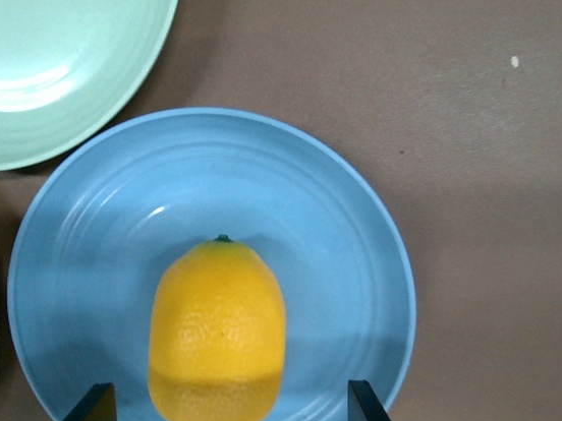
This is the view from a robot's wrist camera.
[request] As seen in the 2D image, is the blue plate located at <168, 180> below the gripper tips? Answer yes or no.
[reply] No.
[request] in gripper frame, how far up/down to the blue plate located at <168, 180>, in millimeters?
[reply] Up 88 millimeters.
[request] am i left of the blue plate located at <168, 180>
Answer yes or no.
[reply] No.
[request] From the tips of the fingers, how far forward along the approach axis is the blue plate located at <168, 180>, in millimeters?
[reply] About 37 millimeters.
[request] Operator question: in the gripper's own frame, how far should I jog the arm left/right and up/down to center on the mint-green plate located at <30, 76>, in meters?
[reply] Left 0.099 meters; up 0.138 meters.
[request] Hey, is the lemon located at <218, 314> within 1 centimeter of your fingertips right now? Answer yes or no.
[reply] No.
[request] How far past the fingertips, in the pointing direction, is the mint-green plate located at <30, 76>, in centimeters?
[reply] About 4.2 centimeters.
